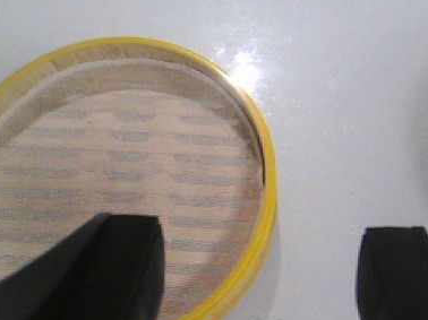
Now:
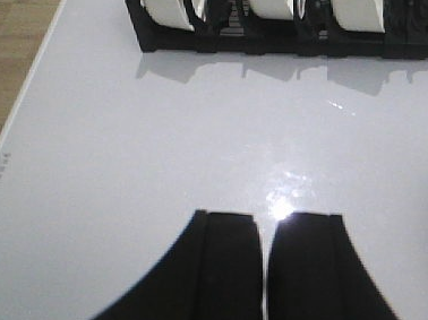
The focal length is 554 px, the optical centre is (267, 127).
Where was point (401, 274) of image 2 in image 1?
[351, 141]
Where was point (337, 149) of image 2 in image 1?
[286, 7]
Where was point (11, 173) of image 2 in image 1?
out of view
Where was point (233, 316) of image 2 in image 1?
on the gripper
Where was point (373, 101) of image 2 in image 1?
out of view
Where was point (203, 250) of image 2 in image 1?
on the gripper
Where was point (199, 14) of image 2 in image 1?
out of view
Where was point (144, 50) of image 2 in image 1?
out of view
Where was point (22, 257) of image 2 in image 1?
out of view
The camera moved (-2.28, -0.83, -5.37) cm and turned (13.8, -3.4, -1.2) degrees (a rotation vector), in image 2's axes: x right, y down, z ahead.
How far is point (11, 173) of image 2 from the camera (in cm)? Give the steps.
Same point in image 1: out of view, so can't triangulate
Depth ≈ 56.2 cm
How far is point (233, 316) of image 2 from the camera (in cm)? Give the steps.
Same point in image 1: it moves with the camera, so can't triangulate
Depth ≈ 8.2 cm
